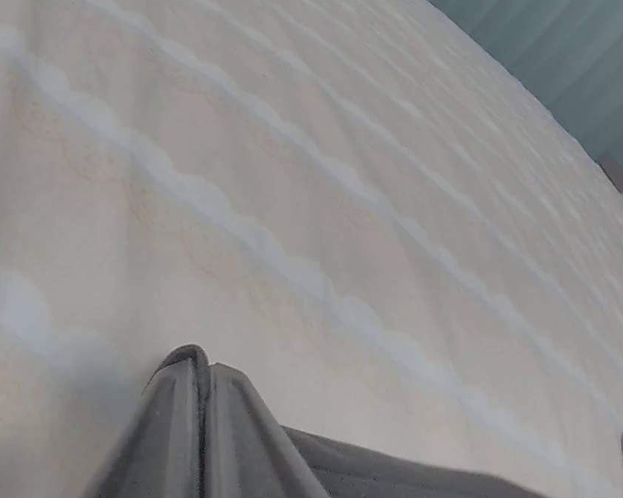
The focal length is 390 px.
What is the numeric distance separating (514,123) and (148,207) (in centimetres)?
64.1

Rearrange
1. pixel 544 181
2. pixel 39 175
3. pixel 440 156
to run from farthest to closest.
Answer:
1. pixel 544 181
2. pixel 440 156
3. pixel 39 175

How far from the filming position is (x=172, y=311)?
4.71 inches

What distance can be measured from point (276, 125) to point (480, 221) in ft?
0.609

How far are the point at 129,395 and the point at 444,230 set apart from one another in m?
0.215

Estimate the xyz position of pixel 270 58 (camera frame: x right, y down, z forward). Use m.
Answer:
(-0.023, -0.125, 0.236)

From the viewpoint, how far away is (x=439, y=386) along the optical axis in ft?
0.604

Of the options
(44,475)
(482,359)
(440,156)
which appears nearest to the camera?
(44,475)

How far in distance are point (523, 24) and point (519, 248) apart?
1268 millimetres

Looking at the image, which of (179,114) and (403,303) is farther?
(403,303)

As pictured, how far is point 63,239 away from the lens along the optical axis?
0.342 ft

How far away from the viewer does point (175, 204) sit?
0.138 m

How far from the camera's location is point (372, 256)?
197 mm

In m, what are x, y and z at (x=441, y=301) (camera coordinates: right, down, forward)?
(0.071, 0.029, 0.217)

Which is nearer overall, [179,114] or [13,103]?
[13,103]

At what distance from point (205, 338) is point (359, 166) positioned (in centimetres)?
14.7

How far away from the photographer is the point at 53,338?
92 millimetres

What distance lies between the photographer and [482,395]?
0.202 meters

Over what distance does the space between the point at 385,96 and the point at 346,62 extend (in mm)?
45

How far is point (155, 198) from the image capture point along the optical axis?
133 millimetres

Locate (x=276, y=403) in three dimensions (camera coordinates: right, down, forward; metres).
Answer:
(-0.010, 0.052, 0.130)

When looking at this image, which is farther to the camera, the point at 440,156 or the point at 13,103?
the point at 440,156

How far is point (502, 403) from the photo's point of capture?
21.0 centimetres
